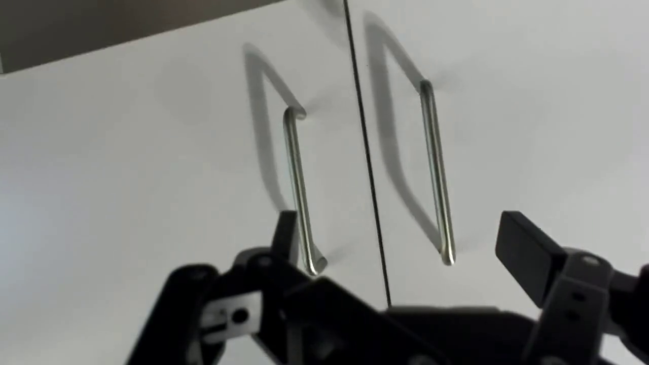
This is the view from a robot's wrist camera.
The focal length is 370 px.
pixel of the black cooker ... no black cooker in this image
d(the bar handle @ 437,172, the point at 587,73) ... 113 mm
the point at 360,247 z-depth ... 257 mm
